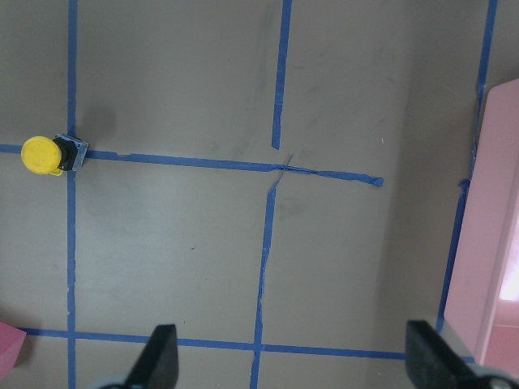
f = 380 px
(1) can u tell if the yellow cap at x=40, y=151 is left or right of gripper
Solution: left
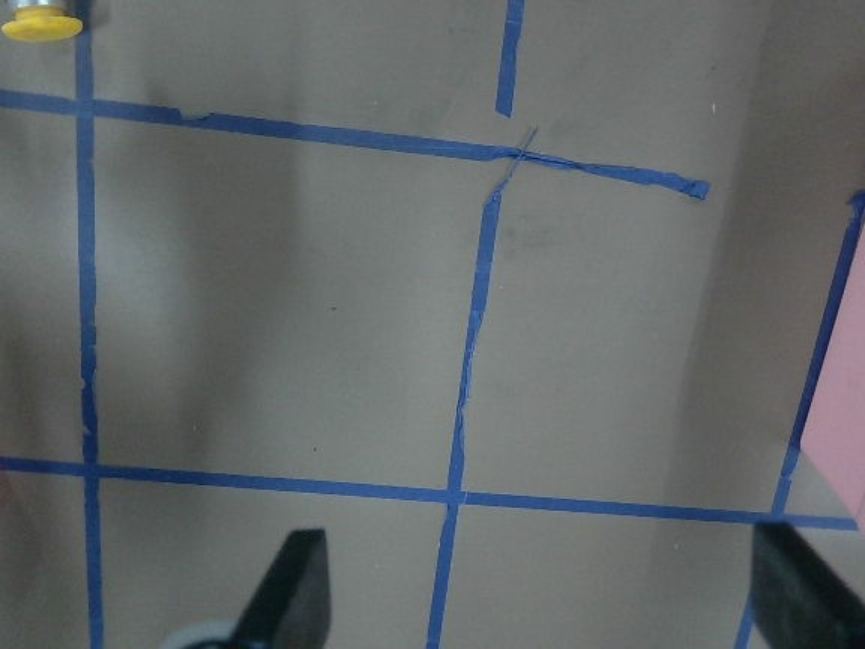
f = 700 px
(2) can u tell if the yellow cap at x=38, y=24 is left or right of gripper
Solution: left
